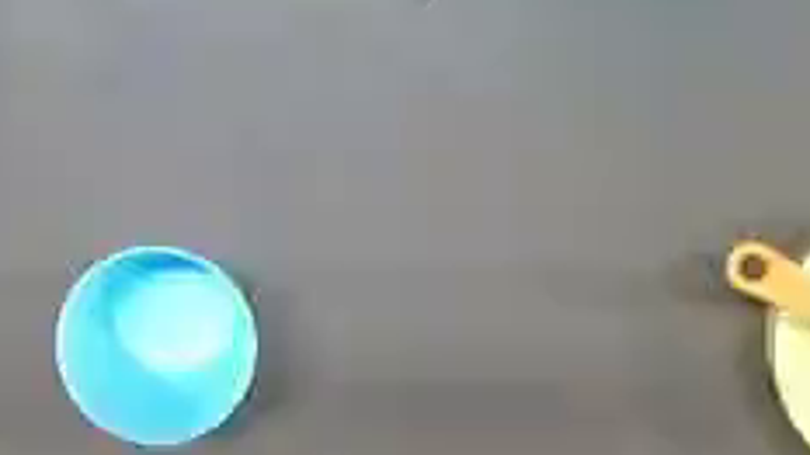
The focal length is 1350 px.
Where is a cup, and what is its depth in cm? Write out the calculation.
Position in the image: (158, 345)
Opposite edges: (158, 248), (158, 446)
Size in the image = 446 - 248 = 198 px
Real size ≈ 8.3 cm
Depth = focal length * real size / size in the image = 1350 * 8.3 / 198 = 56.6 cm
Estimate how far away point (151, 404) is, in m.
0.558
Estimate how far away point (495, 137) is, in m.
0.576
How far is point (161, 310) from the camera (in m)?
0.584
